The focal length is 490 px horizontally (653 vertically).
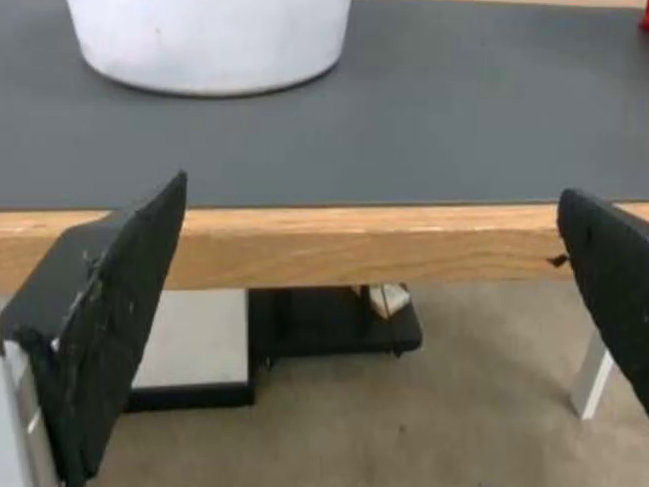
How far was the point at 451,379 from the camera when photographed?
4.124 ft

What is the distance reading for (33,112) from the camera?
0.279m

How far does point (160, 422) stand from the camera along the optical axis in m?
1.132

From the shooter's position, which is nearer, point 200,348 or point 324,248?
point 324,248

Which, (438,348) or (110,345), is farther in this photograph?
(438,348)

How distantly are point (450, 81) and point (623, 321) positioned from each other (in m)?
0.275

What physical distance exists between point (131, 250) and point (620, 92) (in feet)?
1.222

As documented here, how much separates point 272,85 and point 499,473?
98.4cm

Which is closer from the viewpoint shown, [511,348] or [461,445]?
[461,445]

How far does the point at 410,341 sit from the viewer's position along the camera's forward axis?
4.185 feet

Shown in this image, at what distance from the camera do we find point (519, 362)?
1.315m

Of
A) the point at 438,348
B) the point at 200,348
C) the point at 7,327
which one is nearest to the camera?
the point at 7,327

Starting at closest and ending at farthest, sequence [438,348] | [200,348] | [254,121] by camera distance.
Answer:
1. [254,121]
2. [200,348]
3. [438,348]

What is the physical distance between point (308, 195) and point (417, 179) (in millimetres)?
58

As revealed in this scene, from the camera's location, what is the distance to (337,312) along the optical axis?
132.4 cm

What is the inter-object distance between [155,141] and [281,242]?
0.301 ft

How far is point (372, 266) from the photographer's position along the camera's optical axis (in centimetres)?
23.1

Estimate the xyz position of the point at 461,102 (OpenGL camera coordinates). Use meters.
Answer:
(0.094, 0.072, -0.325)

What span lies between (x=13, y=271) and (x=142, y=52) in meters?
0.125

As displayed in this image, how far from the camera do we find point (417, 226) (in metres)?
0.225

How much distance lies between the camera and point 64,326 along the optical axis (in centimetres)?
8.2

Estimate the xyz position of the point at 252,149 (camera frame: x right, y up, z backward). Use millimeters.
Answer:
(-39, 38, -261)

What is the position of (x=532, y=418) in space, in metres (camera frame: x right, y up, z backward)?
(0.509, -0.320, -1.190)
